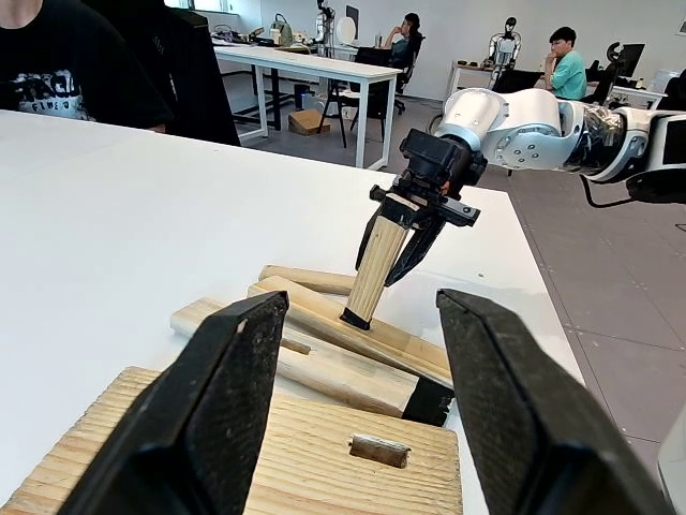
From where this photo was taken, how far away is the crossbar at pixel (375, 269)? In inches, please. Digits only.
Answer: 10.4
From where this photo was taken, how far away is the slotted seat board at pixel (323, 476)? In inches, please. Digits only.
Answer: 7.6
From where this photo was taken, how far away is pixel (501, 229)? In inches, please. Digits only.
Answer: 20.8
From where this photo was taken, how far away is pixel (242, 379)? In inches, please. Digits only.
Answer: 2.7
